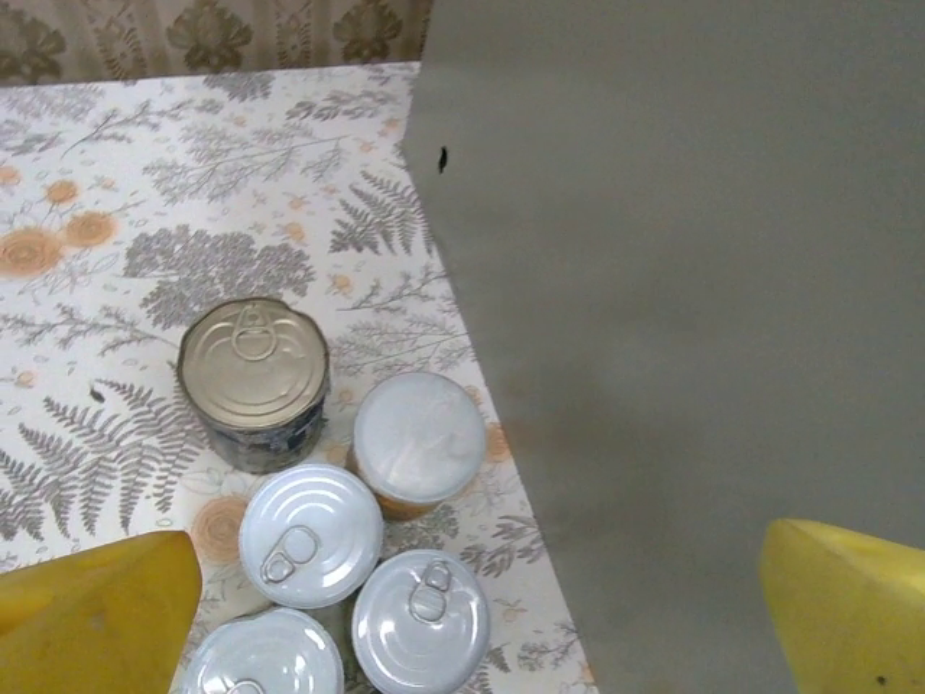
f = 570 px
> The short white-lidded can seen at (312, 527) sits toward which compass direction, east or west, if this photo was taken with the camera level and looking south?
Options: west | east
east
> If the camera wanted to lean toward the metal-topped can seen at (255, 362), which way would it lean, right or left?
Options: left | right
left
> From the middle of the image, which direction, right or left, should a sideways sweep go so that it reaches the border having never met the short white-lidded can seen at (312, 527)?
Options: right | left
right
